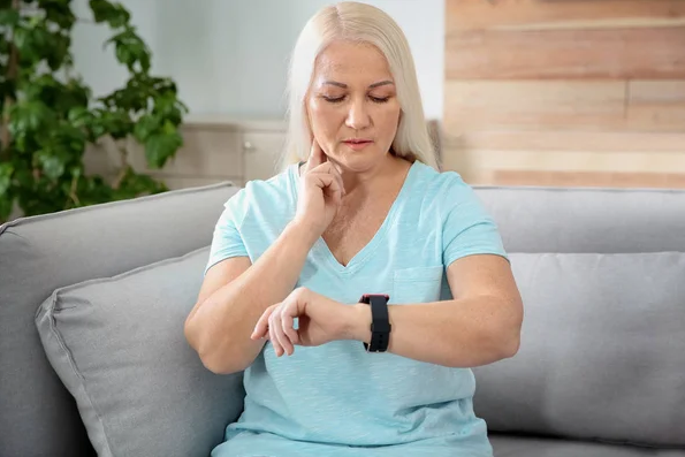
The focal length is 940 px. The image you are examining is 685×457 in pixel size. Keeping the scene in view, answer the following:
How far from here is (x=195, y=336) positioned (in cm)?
142

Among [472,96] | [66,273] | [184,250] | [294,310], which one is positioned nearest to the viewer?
[294,310]

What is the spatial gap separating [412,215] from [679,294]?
23.4 inches

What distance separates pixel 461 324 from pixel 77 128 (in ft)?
8.35

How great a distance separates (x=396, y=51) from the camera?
57.6 inches

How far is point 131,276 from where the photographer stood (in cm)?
156

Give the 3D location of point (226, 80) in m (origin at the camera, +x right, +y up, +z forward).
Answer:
(-0.51, 0.65, 4.13)

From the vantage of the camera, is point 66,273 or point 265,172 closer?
point 66,273

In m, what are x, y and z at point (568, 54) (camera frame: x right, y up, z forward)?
(0.76, 0.59, 3.18)

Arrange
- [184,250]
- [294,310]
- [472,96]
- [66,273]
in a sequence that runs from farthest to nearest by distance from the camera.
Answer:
1. [472,96]
2. [184,250]
3. [66,273]
4. [294,310]

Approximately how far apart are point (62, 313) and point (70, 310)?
0.01m

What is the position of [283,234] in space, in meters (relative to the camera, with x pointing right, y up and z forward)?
(-0.09, -0.01, 1.43)

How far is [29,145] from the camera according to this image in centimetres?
350

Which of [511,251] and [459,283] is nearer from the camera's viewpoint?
[459,283]

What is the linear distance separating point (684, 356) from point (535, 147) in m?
1.61

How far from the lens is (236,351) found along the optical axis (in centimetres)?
139

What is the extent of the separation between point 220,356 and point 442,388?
342 mm

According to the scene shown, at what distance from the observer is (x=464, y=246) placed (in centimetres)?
141

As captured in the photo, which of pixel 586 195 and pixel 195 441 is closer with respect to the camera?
pixel 195 441

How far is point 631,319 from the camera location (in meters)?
1.75

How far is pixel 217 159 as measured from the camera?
3748 millimetres

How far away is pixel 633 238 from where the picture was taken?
1.89m

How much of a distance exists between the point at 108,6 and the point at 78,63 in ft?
2.47
